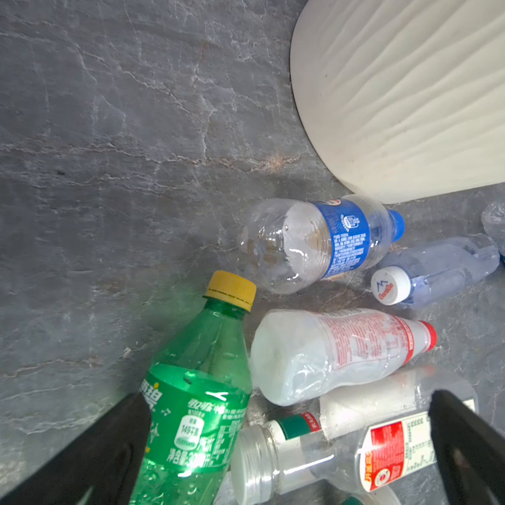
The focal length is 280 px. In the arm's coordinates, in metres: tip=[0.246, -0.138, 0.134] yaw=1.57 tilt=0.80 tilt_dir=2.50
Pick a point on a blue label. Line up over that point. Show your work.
Blue label: pixel (346, 219)
Spot straight below the gripper: (212, 368)
Error right in the image ≈ 0.095 m
Error up in the image ≈ 0.086 m
Image right, in the arm's axes = (cos(yaw), sin(yaw)) = (cos(1.57), sin(1.57)) = (0.001, 1.000)
Image up, in the arm's axes = (-sin(yaw), cos(yaw)) = (-1.000, 0.001)
Move = error right * image right + error up * image up = 0.095 * (0.001, 1.000) + 0.086 * (-1.000, 0.001) = (-0.086, 0.095) m
Goal = tip + move = (0.246, -0.138) + (-0.086, 0.095) = (0.160, -0.043) m
Distance to move = sqrt((-0.086)^2 + 0.095^2) = 0.128 m
Already lined up (within 0.02 m)? 0.128 >= 0.02, so no
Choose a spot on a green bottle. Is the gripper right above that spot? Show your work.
Green bottle: pixel (198, 384)
Spot straight below the gripper: (212, 368)
Error right in the image ≈ -0.008 m
Error up in the image ≈ -0.007 m
Image right, in the arm's axes = (cos(yaw), sin(yaw)) = (cos(1.57), sin(1.57)) = (0.001, 1.000)
Image up, in the arm's axes = (-sin(yaw), cos(yaw)) = (-1.000, 0.001)
Move = error right * image right + error up * image up = -0.008 * (0.001, 1.000) + (-0.007) * (-1.000, 0.001) = (0.007, -0.008) m
Goal = tip + move = (0.246, -0.138) + (0.007, -0.008) = (0.253, -0.146) m
Distance to move = sqrt(0.007^2 + (-0.008)^2) = 0.011 m
Lined up (within 0.02 m)? 0.011 < 0.02, so yes
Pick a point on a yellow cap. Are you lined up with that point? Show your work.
Yellow cap: pixel (231, 288)
Spot straight below the gripper: (212, 368)
Error right in the image ≈ 0.014 m
Error up in the image ≈ 0.039 m
Image right, in the arm's axes = (cos(yaw), sin(yaw)) = (cos(1.57), sin(1.57)) = (0.001, 1.000)
Image up, in the arm's axes = (-sin(yaw), cos(yaw)) = (-1.000, 0.001)
Move = error right * image right + error up * image up = 0.014 * (0.001, 1.000) + 0.039 * (-1.000, 0.001) = (-0.039, 0.014) m
Goal = tip + move = (0.246, -0.138) + (-0.039, 0.014) = (0.207, -0.124) m
Distance to move = sqrt((-0.039)^2 + 0.014^2) = 0.041 m
Lined up (within 0.02 m)? 0.041 >= 0.02, so no
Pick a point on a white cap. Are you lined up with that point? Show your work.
White cap: pixel (391, 286)
Spot straight below the gripper: (212, 368)
Error right in the image ≈ 0.169 m
Error up in the image ≈ 0.042 m
Image right, in the arm's axes = (cos(yaw), sin(yaw)) = (cos(1.57), sin(1.57)) = (0.001, 1.000)
Image up, in the arm's axes = (-sin(yaw), cos(yaw)) = (-1.000, 0.001)
Move = error right * image right + error up * image up = 0.169 * (0.001, 1.000) + 0.042 * (-1.000, 0.001) = (-0.042, 0.169) m
Goal = tip + move = (0.246, -0.138) + (-0.042, 0.169) = (0.204, 0.031) m
Distance to move = sqrt((-0.042)^2 + 0.169^2) = 0.174 m
Lined up (within 0.02 m)? 0.174 >= 0.02, so no
